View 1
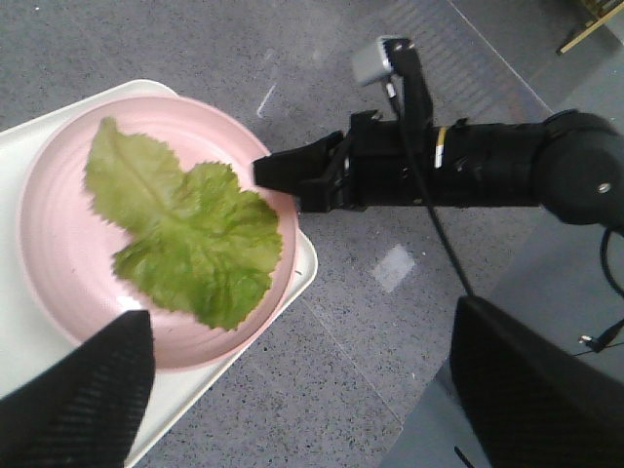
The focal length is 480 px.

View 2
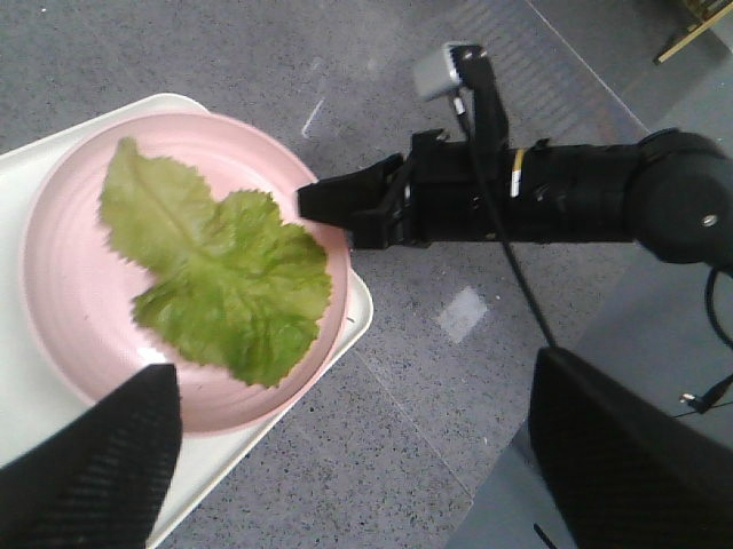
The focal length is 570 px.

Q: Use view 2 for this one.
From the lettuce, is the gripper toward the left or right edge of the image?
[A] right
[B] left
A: [A]
